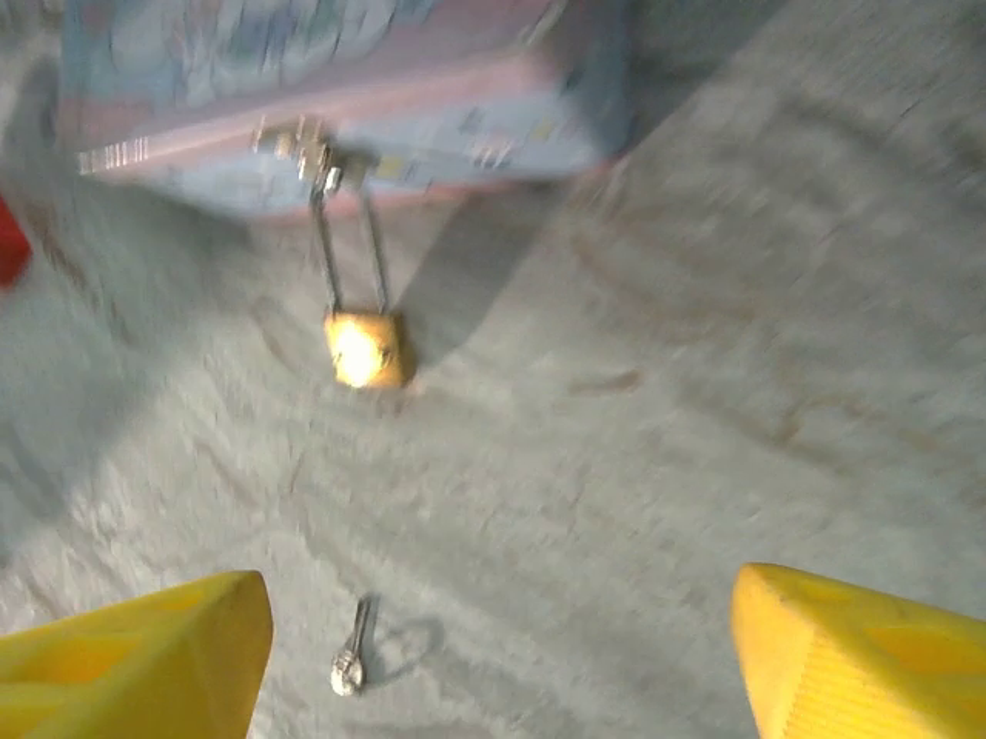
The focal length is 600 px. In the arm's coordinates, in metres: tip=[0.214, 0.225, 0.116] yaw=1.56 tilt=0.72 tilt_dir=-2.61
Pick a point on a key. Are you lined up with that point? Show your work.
Key: pixel (347, 662)
Where the gripper would land, going straight down: (636, 528)
Error right in the image ≈ -0.105 m
Error up in the image ≈ -0.052 m
Image right, in the arm's axes = (cos(yaw), sin(yaw)) = (cos(1.56), sin(1.56)) = (0.011, 1.000)
Image up, in the arm's axes = (-sin(yaw), cos(yaw)) = (-1.000, 0.011)
Move = error right * image right + error up * image up = -0.105 * (0.011, 1.000) + (-0.052) * (-1.000, 0.011) = (0.051, -0.106) m
Goal = tip + move = (0.214, 0.225) + (0.051, -0.106) = (0.265, 0.119) m
Length of the move = sqrt(0.051^2 + (-0.106)^2) = 0.118 m
Lined up (within 0.02 m)? 0.118 >= 0.02, so no
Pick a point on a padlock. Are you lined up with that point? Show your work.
Padlock: pixel (372, 350)
Where the gripper would land, going straight down: (636, 528)
Error right in the image ≈ -0.084 m
Error up in the image ≈ 0.058 m
Image right, in the arm's axes = (cos(yaw), sin(yaw)) = (cos(1.56), sin(1.56)) = (0.011, 1.000)
Image up, in the arm's axes = (-sin(yaw), cos(yaw)) = (-1.000, 0.011)
Move = error right * image right + error up * image up = -0.084 * (0.011, 1.000) + 0.058 * (-1.000, 0.011) = (-0.059, -0.083) m
Goal = tip + move = (0.214, 0.225) + (-0.059, -0.083) = (0.155, 0.142) m
Length of the move = sqrt((-0.059)^2 + (-0.083)^2) = 0.102 m
Lined up (within 0.02 m)? 0.102 >= 0.02, so no
